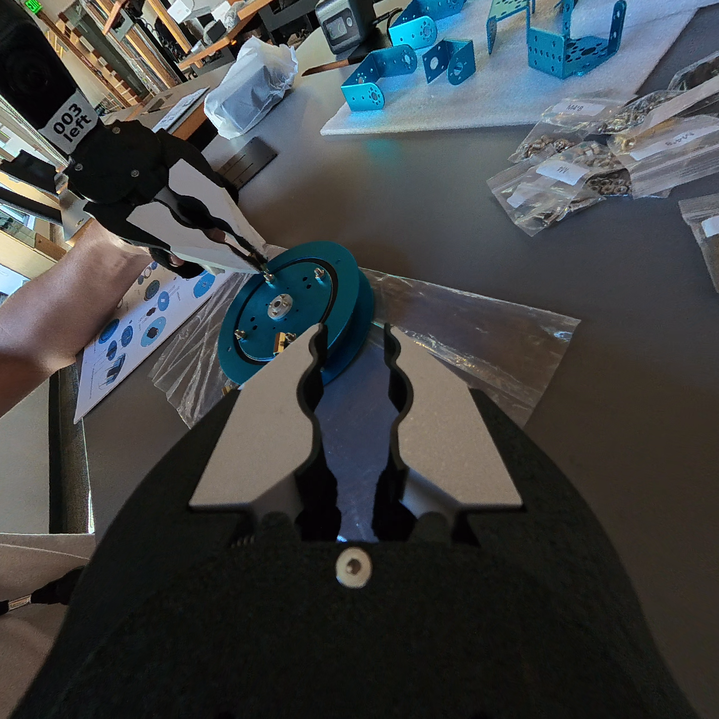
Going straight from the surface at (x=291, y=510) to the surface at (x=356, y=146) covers 36.6 cm.
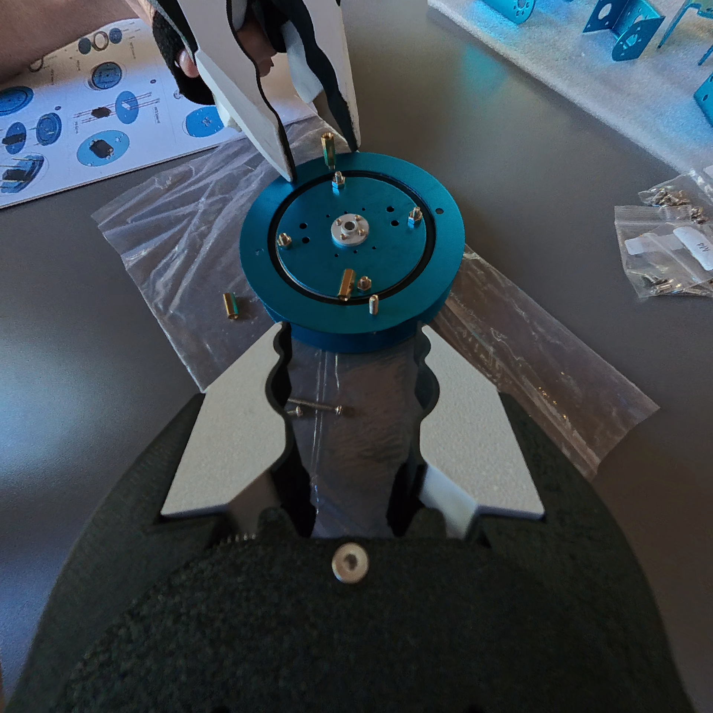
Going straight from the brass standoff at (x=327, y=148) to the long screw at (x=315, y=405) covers 14.0 cm.
